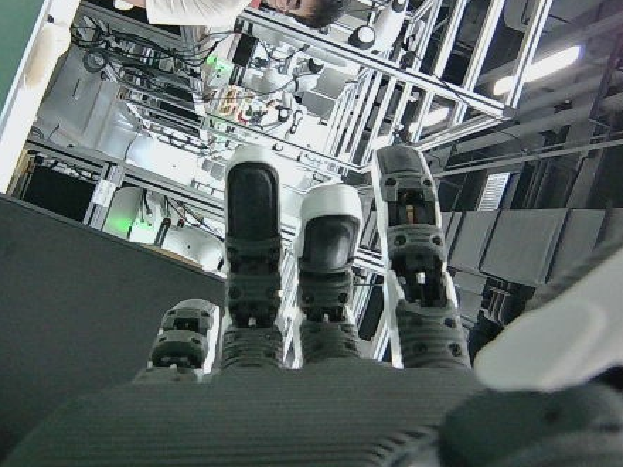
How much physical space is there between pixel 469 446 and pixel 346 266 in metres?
0.129

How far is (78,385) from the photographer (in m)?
0.565

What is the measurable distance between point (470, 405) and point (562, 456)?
0.014 meters

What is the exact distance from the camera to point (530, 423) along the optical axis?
0.076m

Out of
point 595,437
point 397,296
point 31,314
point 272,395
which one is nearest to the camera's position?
point 595,437

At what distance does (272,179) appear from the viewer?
0.187 meters

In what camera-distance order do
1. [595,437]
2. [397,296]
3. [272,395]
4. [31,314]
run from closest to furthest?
[595,437] < [272,395] < [397,296] < [31,314]

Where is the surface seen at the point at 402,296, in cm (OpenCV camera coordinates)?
(2.5, 1.7, 18.3)

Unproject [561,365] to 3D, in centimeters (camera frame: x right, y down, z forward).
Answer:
(2.9, 1.5, 7.9)

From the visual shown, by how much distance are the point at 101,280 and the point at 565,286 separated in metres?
0.489

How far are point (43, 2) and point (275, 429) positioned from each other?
0.157 metres

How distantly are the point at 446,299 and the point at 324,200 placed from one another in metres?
0.047

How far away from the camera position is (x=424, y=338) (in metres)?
0.174

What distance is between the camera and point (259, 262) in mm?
193

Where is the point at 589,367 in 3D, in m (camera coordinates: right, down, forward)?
(0.031, 0.015, 0.077)

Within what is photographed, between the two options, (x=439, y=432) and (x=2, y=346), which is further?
(x=2, y=346)

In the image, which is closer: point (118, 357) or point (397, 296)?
point (397, 296)

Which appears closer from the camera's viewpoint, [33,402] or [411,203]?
[411,203]

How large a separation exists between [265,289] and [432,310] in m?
0.048

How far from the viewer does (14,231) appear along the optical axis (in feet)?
1.704

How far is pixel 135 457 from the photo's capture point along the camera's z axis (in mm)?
84

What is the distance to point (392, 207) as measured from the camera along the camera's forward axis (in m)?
0.196

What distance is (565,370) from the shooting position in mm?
78
